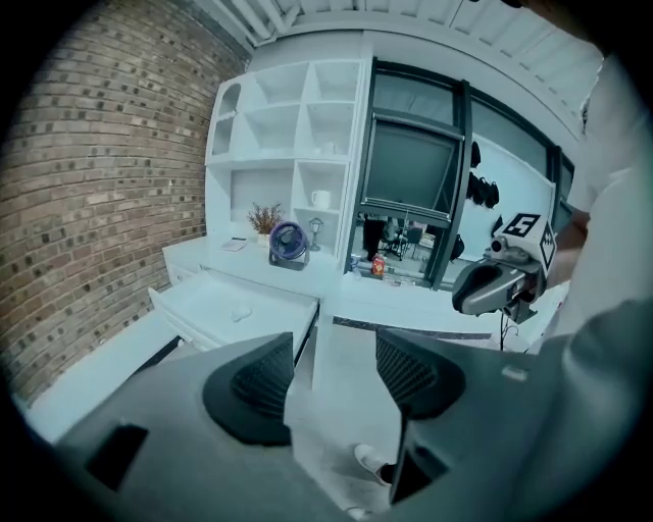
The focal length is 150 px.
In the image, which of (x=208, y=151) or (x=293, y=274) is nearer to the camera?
(x=293, y=274)

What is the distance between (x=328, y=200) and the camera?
79.3 centimetres

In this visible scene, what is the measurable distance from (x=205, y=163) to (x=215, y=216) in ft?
1.284

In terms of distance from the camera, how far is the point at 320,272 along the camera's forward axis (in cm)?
65.2

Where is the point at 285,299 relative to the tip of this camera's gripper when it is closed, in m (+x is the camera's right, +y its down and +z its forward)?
(-0.180, 0.107, 0.474)

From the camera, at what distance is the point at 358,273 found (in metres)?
1.422

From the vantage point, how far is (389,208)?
4.040 feet

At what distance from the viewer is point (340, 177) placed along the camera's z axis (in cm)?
92.1

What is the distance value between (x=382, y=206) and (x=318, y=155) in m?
0.754

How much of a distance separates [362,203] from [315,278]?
3.030 ft

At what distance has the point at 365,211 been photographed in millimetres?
1272

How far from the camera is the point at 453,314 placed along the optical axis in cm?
117.6

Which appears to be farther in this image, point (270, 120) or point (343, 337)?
point (343, 337)

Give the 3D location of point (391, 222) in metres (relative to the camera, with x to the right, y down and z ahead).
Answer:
(0.575, -0.332, 1.336)

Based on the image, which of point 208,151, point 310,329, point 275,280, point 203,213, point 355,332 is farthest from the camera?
point 355,332

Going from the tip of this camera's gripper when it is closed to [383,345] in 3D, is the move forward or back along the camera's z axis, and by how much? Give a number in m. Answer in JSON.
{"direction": "back", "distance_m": 0.024}

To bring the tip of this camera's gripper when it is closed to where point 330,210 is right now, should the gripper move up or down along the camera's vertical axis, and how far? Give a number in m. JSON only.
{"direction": "up", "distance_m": 0.300}

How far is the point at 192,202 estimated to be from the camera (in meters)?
0.870

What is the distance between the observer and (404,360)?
0.211 feet

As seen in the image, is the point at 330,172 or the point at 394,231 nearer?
the point at 330,172

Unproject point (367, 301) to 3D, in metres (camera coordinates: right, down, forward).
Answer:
(0.328, 0.357, 1.242)

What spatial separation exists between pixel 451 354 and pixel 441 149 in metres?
1.713

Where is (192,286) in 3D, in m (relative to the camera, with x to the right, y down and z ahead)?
(-0.589, 0.123, 0.532)

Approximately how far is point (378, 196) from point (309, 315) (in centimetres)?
119.1

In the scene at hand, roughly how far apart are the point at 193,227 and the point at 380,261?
63.92 inches

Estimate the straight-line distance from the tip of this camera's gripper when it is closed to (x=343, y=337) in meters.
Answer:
1.267

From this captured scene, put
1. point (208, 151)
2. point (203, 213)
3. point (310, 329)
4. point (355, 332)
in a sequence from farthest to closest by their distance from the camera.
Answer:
point (355, 332)
point (203, 213)
point (208, 151)
point (310, 329)
